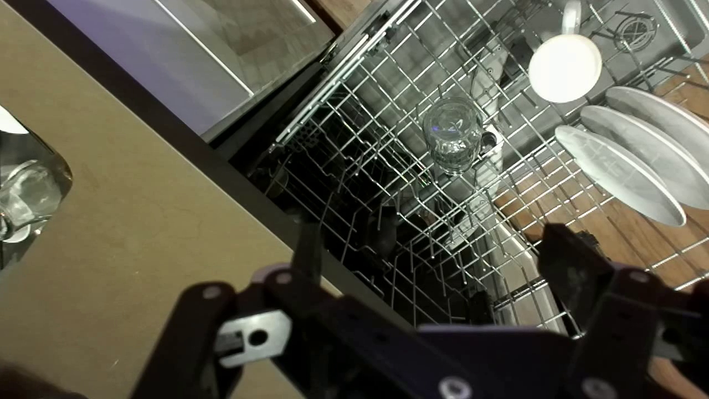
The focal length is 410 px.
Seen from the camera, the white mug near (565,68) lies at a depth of 19.4 inches.
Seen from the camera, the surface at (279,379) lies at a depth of 19.7 inches.
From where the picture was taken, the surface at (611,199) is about 27.1 inches away.
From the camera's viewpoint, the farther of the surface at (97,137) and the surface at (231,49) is the surface at (231,49).
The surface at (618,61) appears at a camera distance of 22.4 inches.
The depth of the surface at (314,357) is 3.8 inches.
